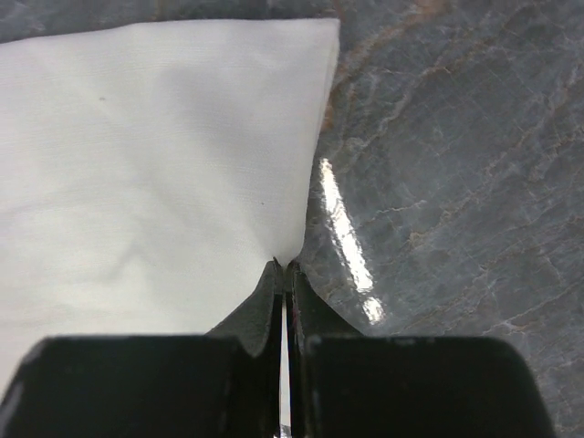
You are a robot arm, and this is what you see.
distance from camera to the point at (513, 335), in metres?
0.244 metres
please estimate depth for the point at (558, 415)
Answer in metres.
0.261 metres
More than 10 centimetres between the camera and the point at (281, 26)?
yep
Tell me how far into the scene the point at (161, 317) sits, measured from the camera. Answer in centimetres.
23.7 centimetres
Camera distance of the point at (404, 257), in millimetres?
230 millimetres
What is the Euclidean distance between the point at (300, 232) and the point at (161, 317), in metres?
0.110 metres
